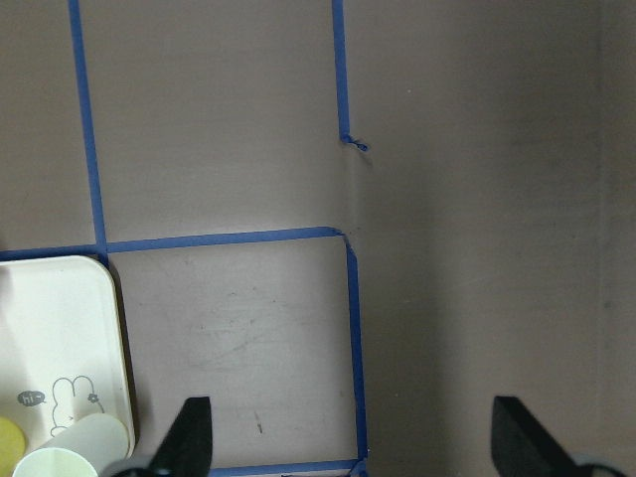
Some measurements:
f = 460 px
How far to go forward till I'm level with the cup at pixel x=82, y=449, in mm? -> Counting only the direction the gripper points, the cup at pixel x=82, y=449 is ahead of the jaw tips by 214 mm.
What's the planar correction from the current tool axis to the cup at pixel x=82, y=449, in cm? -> In gripper coordinates, pointing the fingers straight at the cup at pixel x=82, y=449 calls for a shift of 21.6 cm left and 14.6 cm down.
